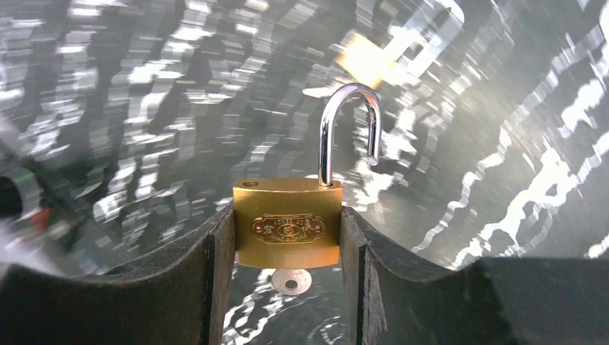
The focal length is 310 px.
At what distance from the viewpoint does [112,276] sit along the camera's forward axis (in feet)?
0.22

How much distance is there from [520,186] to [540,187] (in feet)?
0.04

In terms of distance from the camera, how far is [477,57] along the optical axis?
0.21m

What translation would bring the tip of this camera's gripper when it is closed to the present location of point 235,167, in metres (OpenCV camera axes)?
(-0.057, -0.025, 0.144)

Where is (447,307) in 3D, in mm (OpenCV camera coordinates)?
(20, 18, 43)

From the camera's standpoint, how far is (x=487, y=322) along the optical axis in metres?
0.03

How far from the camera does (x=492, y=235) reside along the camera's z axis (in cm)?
22.4

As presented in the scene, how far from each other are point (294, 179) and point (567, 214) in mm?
190

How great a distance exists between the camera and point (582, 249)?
0.20m

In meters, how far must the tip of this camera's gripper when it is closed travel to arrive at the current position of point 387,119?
0.13

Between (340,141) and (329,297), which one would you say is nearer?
(340,141)

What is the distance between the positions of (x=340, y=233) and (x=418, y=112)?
0.13 metres

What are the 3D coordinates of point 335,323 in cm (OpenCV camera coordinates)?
(2.7, 13.5, 28.3)

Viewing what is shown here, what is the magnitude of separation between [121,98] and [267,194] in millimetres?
283

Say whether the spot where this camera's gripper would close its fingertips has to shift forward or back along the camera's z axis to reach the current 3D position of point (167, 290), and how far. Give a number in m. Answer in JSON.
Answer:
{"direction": "back", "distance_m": 0.085}

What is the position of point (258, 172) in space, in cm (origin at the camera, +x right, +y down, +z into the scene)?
(-4.3, -0.3, 28.5)

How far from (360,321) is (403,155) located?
0.561 feet

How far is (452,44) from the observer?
0.21 meters

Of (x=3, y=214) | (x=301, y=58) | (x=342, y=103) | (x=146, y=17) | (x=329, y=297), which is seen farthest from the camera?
(x=3, y=214)

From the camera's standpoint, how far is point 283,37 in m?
0.26

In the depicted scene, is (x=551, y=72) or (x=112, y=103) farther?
(x=112, y=103)

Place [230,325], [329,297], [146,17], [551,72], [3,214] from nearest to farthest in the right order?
[551,72], [329,297], [146,17], [230,325], [3,214]

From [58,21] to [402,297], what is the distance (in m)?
0.46

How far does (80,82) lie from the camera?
13.76 inches

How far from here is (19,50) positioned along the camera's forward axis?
378mm

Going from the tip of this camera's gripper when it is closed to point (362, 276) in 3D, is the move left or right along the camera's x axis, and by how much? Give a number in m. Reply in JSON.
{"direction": "right", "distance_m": 0.023}

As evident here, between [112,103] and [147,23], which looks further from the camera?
[112,103]
